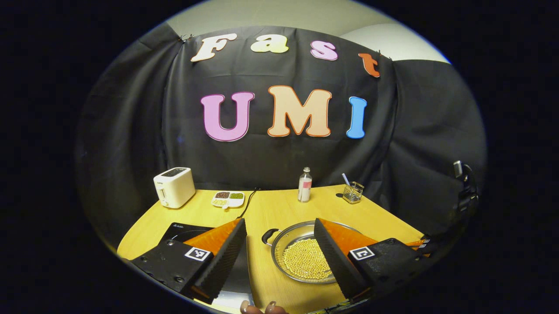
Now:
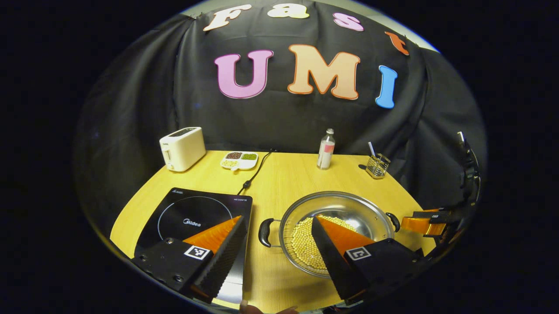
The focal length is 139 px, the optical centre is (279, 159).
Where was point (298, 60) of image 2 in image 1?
[276, 103]
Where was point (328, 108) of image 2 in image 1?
[304, 146]
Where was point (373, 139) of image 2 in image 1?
[347, 170]
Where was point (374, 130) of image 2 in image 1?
[347, 160]
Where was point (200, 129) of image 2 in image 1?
[189, 170]
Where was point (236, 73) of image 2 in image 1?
[221, 115]
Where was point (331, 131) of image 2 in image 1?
[307, 170]
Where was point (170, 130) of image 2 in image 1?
[160, 168]
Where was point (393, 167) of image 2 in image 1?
[370, 190]
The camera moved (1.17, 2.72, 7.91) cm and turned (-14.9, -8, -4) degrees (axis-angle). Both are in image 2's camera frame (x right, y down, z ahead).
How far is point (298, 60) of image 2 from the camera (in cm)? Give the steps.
In image 1: (276, 103)
Lens distortion: too large to triangulate
Depth by eye ≈ 45.3 cm
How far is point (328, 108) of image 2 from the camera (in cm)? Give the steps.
In image 1: (304, 146)
Lens distortion: too large to triangulate
Depth by eye ≈ 58.6 cm
